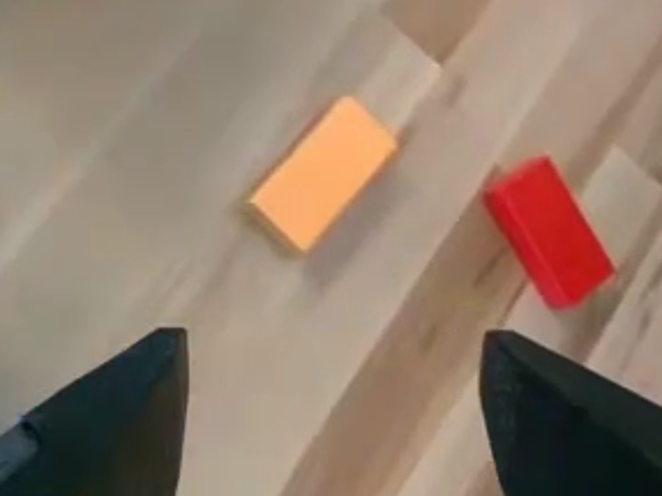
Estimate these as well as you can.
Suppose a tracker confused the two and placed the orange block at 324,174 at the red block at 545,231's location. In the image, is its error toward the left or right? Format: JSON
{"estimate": "right"}
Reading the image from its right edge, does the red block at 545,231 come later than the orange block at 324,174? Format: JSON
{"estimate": "no"}
